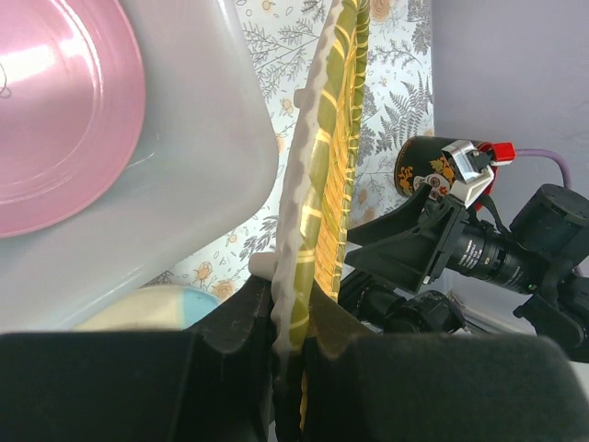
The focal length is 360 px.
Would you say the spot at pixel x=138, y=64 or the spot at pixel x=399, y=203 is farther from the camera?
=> spot at pixel x=399, y=203
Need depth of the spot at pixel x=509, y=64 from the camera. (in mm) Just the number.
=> 515
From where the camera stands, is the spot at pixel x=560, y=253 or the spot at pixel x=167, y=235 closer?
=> spot at pixel x=167, y=235
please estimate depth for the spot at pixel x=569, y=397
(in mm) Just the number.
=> 30
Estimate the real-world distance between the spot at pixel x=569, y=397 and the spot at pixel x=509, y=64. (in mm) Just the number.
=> 619
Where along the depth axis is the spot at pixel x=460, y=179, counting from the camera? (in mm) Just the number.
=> 385
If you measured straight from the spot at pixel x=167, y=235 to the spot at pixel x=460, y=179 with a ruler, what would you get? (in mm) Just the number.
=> 313
